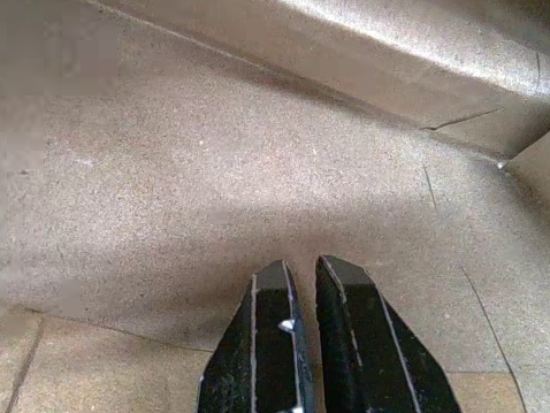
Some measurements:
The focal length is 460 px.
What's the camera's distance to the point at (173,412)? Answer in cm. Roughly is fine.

Roughly 8 cm from the viewpoint.

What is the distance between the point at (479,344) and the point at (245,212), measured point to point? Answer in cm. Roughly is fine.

I'd say 7 cm.

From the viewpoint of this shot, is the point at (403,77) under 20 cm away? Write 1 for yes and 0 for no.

1

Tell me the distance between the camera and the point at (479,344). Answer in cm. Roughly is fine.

11 cm.

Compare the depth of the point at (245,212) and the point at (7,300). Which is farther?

That would be the point at (245,212).

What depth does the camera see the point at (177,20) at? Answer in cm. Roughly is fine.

Around 11 cm.

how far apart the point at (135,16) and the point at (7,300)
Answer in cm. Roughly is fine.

It comes to 7 cm.

